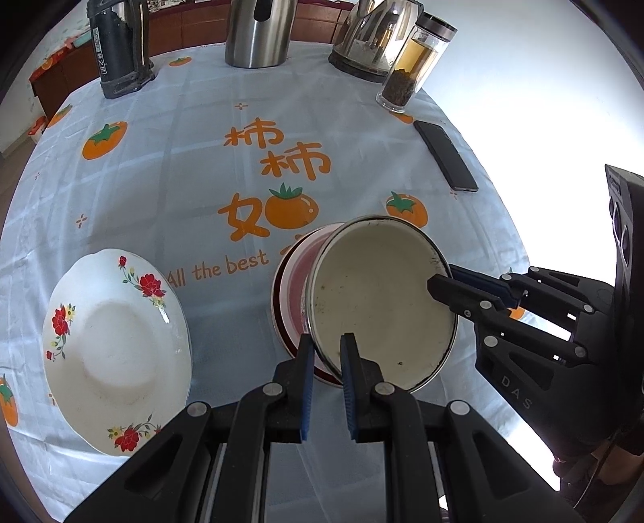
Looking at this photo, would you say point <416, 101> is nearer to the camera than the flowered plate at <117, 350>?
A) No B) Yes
A)
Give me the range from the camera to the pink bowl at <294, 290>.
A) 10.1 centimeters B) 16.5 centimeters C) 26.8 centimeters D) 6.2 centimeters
B)
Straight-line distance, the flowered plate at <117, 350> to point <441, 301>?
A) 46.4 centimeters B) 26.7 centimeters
B)
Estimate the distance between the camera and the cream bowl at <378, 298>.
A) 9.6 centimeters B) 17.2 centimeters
B)
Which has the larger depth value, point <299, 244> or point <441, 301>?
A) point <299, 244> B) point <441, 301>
A)
